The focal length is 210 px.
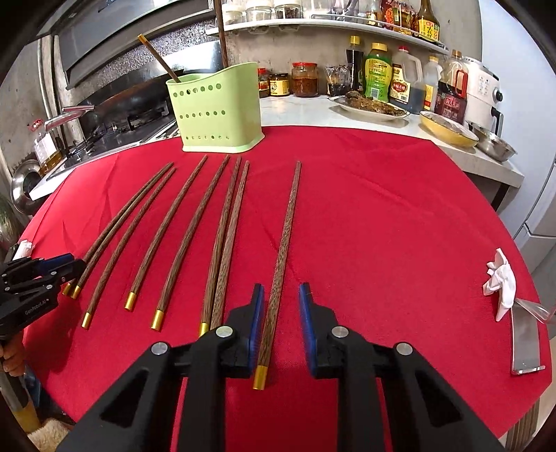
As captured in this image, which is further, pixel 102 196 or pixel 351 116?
pixel 351 116

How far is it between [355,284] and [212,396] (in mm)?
127

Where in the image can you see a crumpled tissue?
(502,282)

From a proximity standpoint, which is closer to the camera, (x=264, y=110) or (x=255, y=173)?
(x=255, y=173)

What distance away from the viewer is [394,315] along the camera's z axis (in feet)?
0.422

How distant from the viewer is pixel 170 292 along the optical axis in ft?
0.487

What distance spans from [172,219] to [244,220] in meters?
0.082

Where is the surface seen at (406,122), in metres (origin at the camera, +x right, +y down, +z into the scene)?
(0.344, -0.316, 0.450)

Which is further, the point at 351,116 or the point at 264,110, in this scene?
the point at 264,110

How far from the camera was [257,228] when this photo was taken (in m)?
0.192

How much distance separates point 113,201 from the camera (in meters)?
0.249

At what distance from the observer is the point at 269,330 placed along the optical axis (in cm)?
12.8

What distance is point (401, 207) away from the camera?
204mm

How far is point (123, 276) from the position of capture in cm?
15.9

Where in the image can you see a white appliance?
(481,94)

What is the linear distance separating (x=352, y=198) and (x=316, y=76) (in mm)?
604

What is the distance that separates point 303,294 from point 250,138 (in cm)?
27.6

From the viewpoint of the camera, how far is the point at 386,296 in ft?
0.458

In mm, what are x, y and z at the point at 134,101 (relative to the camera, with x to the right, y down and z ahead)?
(-428, -399, 420)
